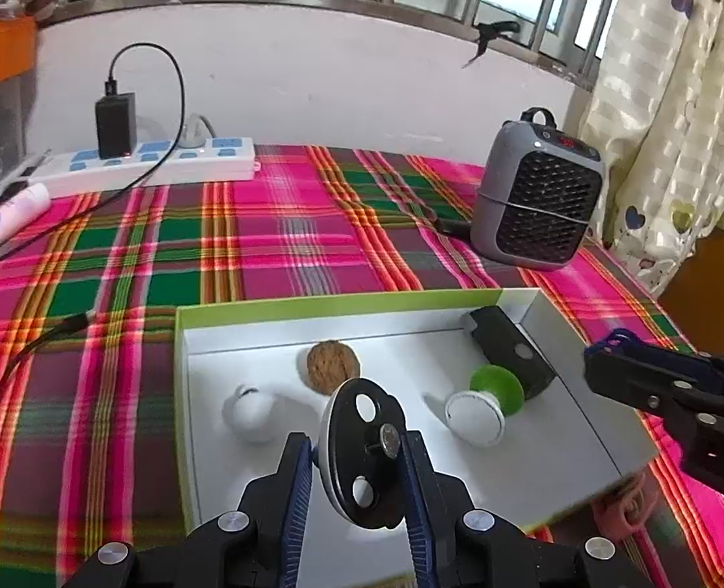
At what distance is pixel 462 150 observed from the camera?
0.66 meters

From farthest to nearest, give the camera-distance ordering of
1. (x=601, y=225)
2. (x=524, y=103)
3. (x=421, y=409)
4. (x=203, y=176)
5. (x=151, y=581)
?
(x=601, y=225) → (x=524, y=103) → (x=203, y=176) → (x=421, y=409) → (x=151, y=581)

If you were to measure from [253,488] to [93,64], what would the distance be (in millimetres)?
600

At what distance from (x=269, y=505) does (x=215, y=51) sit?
1.876 ft

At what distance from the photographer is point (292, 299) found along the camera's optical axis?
0.687 ft

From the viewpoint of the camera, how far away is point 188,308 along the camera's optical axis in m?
0.19

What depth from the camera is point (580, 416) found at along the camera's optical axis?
8.95 inches

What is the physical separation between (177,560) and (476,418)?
160 mm

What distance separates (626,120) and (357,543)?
811 mm

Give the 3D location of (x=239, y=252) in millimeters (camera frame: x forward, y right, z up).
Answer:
(294, -91, 32)

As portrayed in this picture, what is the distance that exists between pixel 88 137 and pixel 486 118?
635 mm

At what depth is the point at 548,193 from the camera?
312 millimetres

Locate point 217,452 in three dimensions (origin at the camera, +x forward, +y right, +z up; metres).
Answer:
(0.167, -0.067, -0.072)

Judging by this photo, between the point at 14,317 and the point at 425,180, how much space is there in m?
0.46

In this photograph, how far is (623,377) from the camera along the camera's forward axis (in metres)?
0.14

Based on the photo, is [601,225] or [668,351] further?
[601,225]

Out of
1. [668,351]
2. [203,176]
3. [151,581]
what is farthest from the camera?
[203,176]

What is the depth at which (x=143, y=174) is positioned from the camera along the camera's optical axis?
342 millimetres

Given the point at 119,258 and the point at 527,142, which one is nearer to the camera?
the point at 119,258

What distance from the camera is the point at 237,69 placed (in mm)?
485

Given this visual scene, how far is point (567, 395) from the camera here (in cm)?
24.0

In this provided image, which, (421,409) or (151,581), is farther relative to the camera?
(421,409)

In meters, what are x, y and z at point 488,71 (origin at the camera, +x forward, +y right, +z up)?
(0.576, 0.208, 0.375)
